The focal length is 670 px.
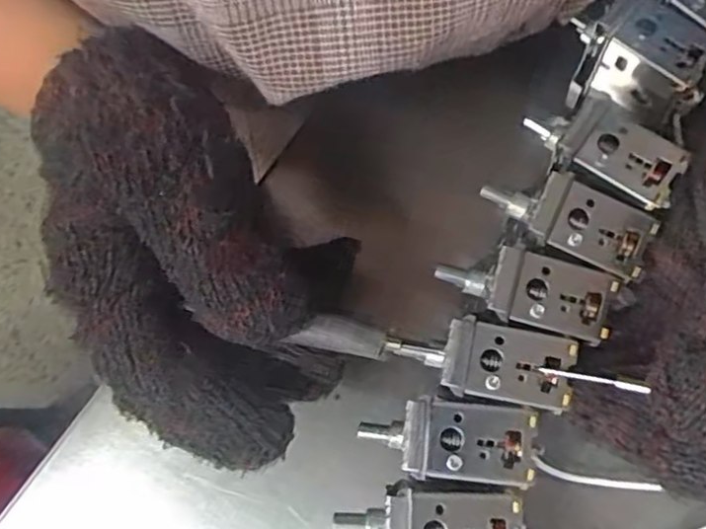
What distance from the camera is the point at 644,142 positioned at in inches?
8.24

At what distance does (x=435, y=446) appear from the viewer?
19.4 cm

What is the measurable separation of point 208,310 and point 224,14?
80mm

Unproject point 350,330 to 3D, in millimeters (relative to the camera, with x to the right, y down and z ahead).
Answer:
(-1, 20, 202)

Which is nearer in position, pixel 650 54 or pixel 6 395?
pixel 650 54

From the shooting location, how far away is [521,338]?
19.8 centimetres

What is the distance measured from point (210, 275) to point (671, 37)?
0.169 m

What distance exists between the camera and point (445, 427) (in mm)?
195

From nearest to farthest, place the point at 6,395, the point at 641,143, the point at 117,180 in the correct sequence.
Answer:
the point at 117,180
the point at 641,143
the point at 6,395

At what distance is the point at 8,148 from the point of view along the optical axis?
4.282 feet

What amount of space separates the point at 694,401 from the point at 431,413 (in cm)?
7.1

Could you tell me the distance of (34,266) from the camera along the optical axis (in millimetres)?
1250

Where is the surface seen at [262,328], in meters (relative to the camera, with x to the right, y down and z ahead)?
(-0.025, 0.018, 0.187)

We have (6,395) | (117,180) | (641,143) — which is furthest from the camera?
(6,395)

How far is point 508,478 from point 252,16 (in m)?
0.147

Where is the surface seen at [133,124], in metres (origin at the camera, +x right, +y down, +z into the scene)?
(-0.061, -0.039, 0.191)

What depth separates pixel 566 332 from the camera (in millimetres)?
198

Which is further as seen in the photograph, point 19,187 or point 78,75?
point 19,187

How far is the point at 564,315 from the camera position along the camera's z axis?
0.199 meters

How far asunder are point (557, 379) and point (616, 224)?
52 mm

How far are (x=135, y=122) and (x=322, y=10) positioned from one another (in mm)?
61

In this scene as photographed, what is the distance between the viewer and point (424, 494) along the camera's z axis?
0.189 meters
